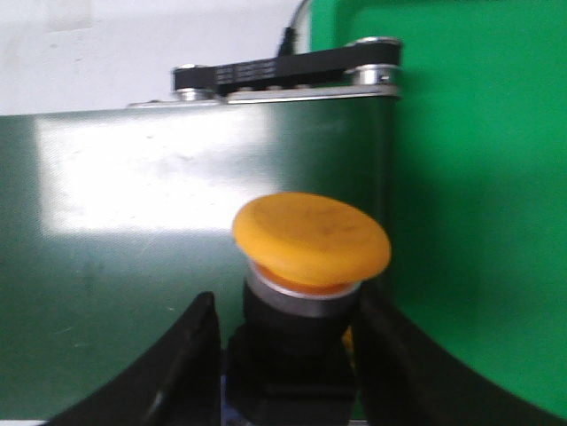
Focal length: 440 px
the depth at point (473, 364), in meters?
0.263 meters

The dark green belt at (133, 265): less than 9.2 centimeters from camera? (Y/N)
N

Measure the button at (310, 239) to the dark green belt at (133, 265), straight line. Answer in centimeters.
14.2 centimeters

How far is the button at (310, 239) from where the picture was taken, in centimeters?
9.2 centimeters

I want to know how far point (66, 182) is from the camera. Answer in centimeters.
21.1 centimeters

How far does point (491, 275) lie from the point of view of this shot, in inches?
10.3 inches

